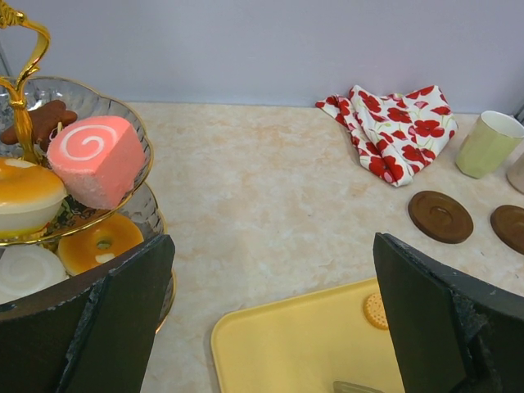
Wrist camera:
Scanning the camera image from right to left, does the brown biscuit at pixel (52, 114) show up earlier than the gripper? no
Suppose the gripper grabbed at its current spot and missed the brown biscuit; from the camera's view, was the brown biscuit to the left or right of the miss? left
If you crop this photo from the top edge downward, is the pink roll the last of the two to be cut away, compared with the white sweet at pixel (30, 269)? no
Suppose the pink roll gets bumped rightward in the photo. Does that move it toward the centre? yes
